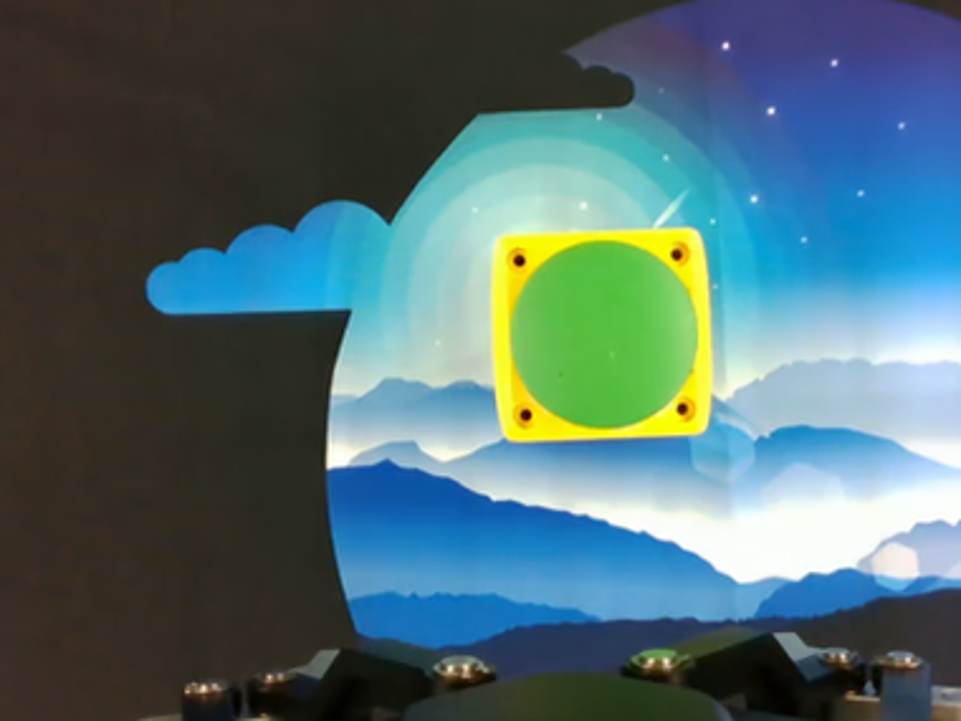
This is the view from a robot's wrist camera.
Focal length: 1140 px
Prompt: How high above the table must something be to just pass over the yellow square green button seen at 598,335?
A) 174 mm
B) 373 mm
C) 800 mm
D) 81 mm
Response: D) 81 mm

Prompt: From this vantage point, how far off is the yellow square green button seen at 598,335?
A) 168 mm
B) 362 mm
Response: B) 362 mm

